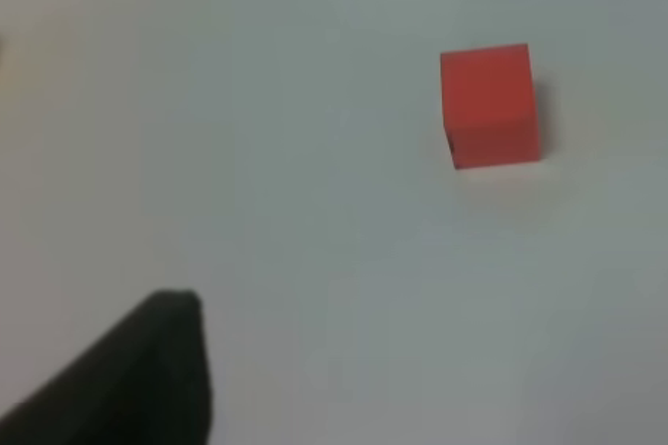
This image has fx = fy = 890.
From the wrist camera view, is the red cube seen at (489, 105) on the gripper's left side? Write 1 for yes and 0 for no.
0
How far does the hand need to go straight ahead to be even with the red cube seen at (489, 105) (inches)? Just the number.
9.2
